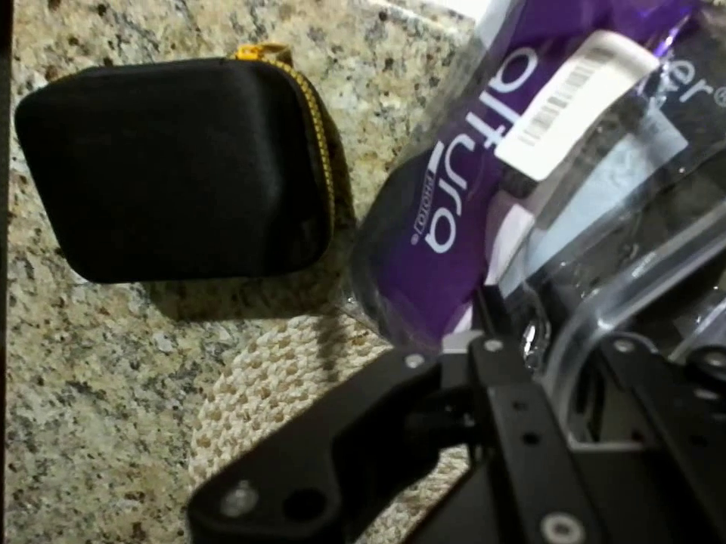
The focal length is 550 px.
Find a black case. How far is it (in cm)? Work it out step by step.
Position in the image: (175, 148)
Edge pixels: (34, 184), (329, 159)
Size in the image = √((329 - 34)² + (184 - 159)²) = 296 px
Actual size ≈ 13.2 cm
Depth = focal length × actual size / size in the image = 550 × 13.2 / 296 = 24.5 cm
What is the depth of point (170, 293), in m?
0.324
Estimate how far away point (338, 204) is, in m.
0.287
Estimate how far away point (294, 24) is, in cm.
25.8
